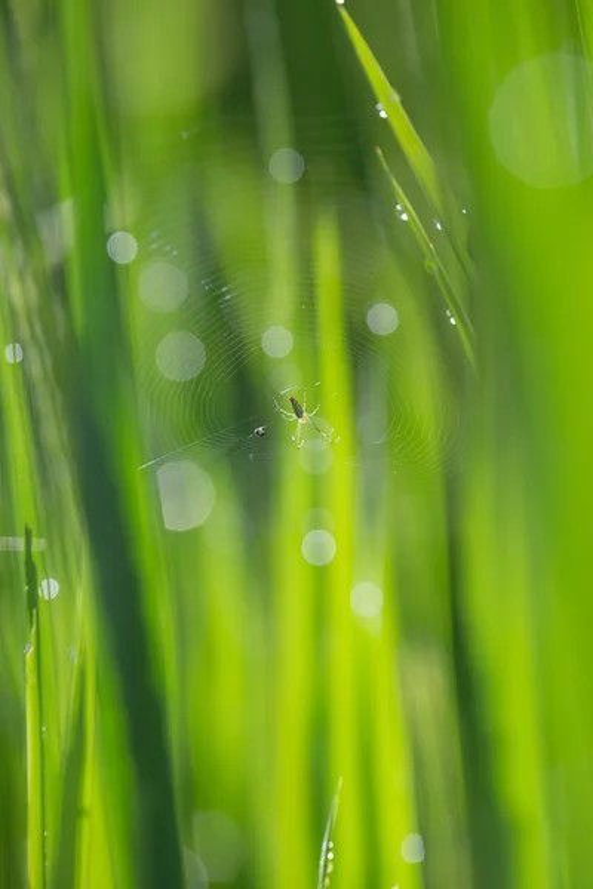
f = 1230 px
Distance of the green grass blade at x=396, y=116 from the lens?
roughly 13.5 inches
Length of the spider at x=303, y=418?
roughly 0.8 inches
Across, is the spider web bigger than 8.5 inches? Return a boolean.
false
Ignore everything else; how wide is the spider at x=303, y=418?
roughly 0.5 inches
